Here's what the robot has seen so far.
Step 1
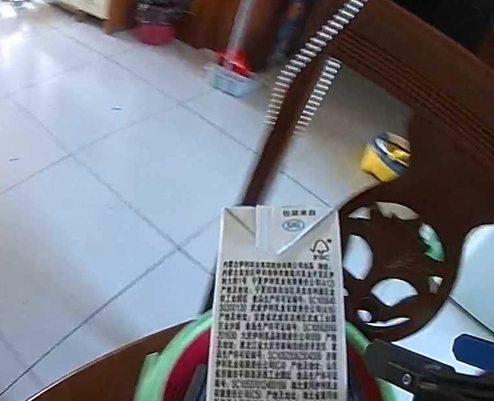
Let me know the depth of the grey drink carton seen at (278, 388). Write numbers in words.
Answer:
nine centimetres
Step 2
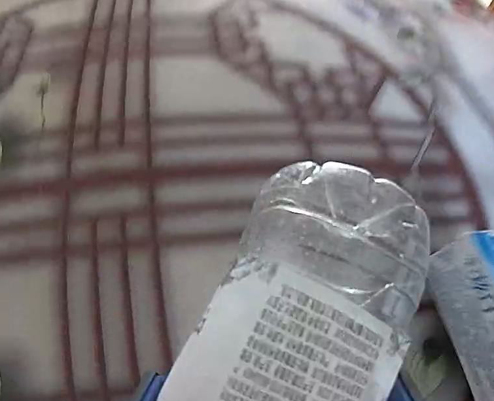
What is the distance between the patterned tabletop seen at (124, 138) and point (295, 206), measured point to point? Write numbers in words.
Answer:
thirteen centimetres
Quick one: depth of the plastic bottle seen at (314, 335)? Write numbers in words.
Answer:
ten centimetres
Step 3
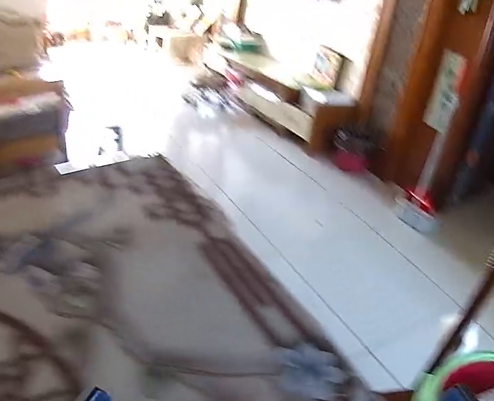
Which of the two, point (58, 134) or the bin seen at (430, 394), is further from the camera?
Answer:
point (58, 134)
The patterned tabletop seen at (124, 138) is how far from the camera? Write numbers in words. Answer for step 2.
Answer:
twenty-one centimetres
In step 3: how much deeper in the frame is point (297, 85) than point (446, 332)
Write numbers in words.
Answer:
one hundred forty-three centimetres
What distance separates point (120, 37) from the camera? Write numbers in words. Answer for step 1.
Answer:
two hundred twenty-one centimetres
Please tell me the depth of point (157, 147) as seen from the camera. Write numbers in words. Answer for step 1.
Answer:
one hundred fifty-seven centimetres
